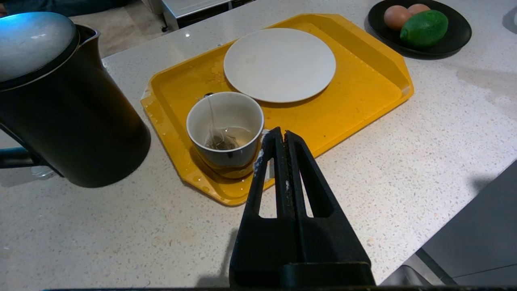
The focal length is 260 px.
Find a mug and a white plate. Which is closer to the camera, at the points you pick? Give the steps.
Mug: at (237, 110), depth ≈ 33.9 cm
White plate: at (279, 60), depth ≈ 49.4 cm
Comparison: 33.9 < 49.4
Closer: mug
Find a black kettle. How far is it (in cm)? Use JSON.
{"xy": [70, 118], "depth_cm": 27.9}
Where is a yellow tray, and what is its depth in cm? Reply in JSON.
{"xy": [370, 87], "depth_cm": 46.4}
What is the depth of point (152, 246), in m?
0.321
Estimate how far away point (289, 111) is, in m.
0.437
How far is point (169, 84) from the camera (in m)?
0.473
